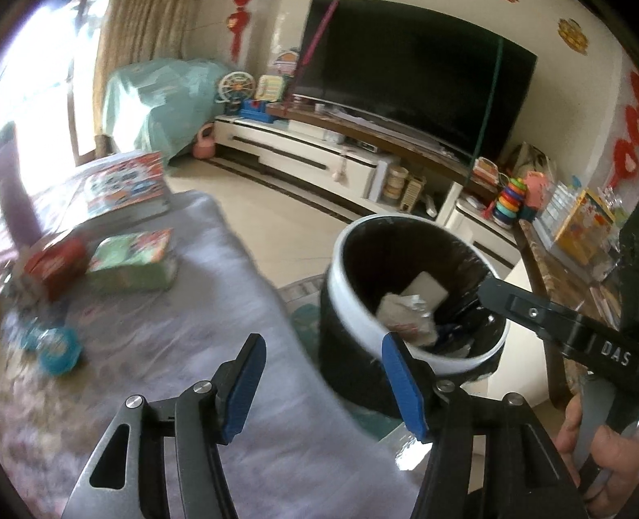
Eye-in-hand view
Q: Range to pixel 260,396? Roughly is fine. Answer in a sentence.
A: Pixel 260,396 sits about 137 mm away.
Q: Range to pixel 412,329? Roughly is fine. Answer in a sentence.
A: Pixel 412,329 sits about 226 mm away.
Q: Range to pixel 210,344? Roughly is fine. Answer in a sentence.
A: Pixel 210,344 sits about 155 mm away.
